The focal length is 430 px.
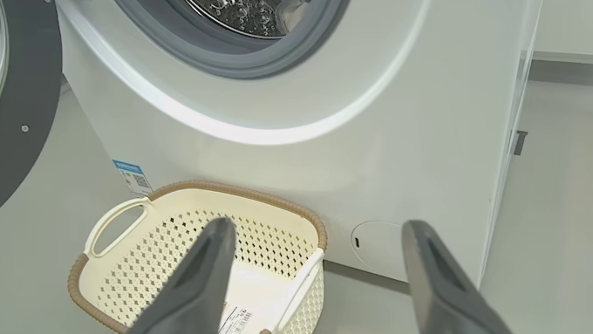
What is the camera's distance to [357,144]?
0.462 metres

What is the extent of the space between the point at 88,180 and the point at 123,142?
356mm

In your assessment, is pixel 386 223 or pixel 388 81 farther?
pixel 386 223

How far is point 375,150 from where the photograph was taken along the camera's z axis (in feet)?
1.503

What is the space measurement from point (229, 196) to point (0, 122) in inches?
10.63

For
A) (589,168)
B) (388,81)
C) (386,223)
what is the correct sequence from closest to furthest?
1. (388,81)
2. (386,223)
3. (589,168)

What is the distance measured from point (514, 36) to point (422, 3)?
77 mm

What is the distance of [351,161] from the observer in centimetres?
48.1

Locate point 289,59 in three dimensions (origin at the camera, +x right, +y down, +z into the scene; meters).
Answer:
(-0.008, -0.109, 0.458)

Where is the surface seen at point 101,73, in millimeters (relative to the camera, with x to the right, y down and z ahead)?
(-251, -120, 576)

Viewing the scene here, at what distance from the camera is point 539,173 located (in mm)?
754

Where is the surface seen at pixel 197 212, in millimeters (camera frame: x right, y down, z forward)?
(-145, 64, 625)

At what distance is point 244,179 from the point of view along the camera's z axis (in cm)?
57.2

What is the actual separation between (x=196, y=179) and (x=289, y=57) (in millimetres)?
245

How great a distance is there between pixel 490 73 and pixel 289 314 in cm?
28.3

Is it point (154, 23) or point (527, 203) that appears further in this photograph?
point (527, 203)

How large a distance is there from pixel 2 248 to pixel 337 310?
640 mm

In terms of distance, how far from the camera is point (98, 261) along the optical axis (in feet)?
1.735

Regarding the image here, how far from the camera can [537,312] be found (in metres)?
0.533

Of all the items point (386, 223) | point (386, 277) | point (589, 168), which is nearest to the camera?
point (386, 223)

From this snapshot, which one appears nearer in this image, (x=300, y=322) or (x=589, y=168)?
(x=300, y=322)

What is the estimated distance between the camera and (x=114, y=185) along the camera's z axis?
901 millimetres

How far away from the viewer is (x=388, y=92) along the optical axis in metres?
0.414
